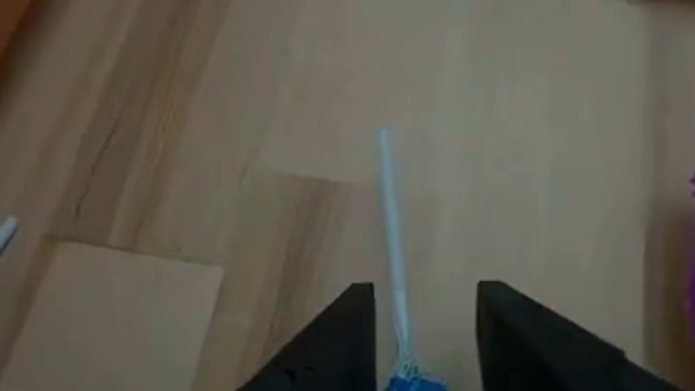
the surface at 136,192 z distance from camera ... 6 in
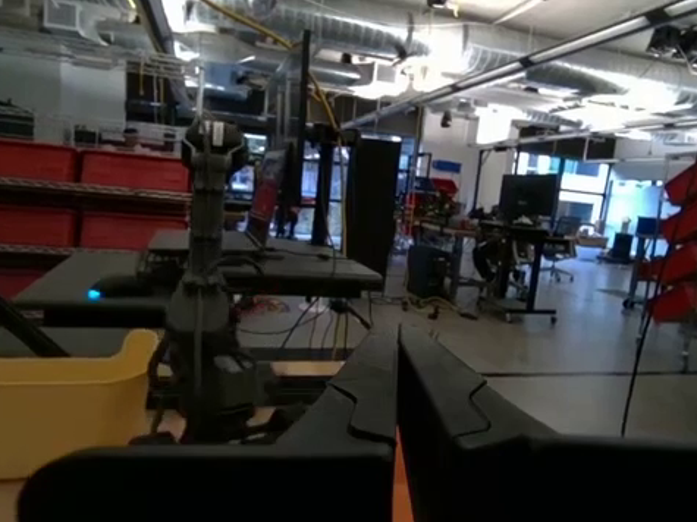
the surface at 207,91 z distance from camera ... 210 in
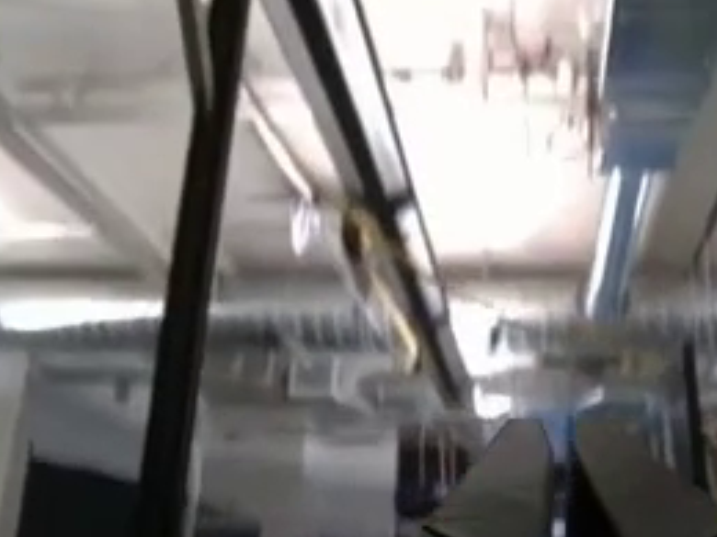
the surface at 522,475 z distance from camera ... 3 in
